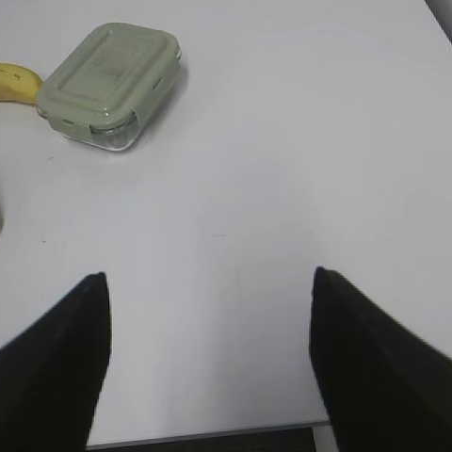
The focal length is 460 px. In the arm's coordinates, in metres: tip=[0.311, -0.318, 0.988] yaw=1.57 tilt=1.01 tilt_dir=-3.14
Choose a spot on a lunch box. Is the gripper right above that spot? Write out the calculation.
Lunch box: pixel (110, 84)
Spot straight below the gripper: (203, 434)
Offset right in the image ≈ -0.086 m
Offset up in the image ≈ 0.289 m
Image right, in the arm's axes = (cos(yaw), sin(yaw)) = (cos(1.57), sin(1.57)) = (0.001, 1.000)
Image up, in the arm's axes = (-sin(yaw), cos(yaw)) = (-1.000, 0.001)
Move = offset right × image right + offset up × image up = -0.086 × (0.001, 1.000) + 0.289 × (-1.000, 0.001) = (-0.289, -0.086) m
Goal = tip + move = (0.311, -0.318) + (-0.289, -0.086) = (0.022, -0.404) m
Distance to move = √((-0.289)² + (-0.086)²) = 0.302 m
Lined up (within 0.02 m)? 0.302 ≥ 0.02, so no
